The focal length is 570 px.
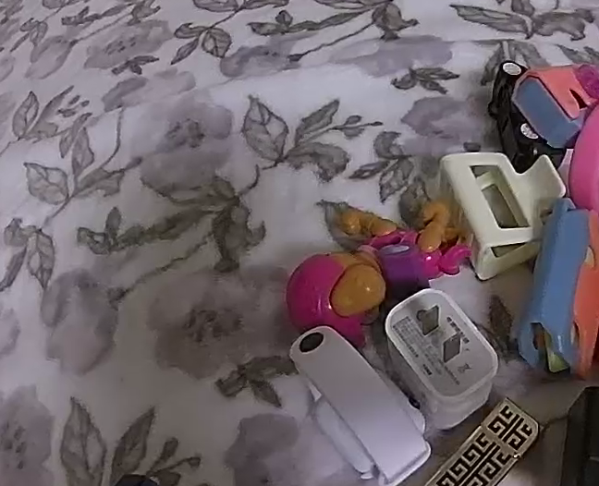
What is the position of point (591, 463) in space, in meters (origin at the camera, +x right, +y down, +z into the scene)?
(0.096, 0.072, 0.160)

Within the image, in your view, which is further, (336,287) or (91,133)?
(91,133)

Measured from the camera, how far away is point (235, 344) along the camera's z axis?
0.256 meters

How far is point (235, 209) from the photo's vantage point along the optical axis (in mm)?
299

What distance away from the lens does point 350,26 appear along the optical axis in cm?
36.9

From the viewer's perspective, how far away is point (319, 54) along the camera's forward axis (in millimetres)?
358

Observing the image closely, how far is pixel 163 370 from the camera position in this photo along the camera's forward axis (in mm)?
257

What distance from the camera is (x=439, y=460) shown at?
8.20 inches

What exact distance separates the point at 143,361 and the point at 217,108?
6.11 inches

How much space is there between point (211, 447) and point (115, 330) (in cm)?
8.3

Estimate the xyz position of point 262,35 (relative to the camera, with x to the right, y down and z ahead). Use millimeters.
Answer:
(-30, -146, 383)

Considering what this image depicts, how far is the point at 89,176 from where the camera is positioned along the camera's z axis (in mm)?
340

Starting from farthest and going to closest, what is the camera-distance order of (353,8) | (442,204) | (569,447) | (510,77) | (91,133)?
1. (353,8)
2. (91,133)
3. (510,77)
4. (442,204)
5. (569,447)

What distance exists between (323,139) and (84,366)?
174mm

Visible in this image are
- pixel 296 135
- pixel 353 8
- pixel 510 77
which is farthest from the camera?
pixel 353 8

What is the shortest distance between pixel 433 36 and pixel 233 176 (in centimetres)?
15.9

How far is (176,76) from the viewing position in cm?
37.9

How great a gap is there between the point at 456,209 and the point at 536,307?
0.198 ft

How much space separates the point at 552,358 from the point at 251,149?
197mm

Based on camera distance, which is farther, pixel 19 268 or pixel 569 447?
pixel 19 268

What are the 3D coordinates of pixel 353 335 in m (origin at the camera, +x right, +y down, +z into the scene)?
(0.021, 0.037, 0.224)

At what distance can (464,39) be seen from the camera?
1.114ft

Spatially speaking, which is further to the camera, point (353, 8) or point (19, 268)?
point (353, 8)
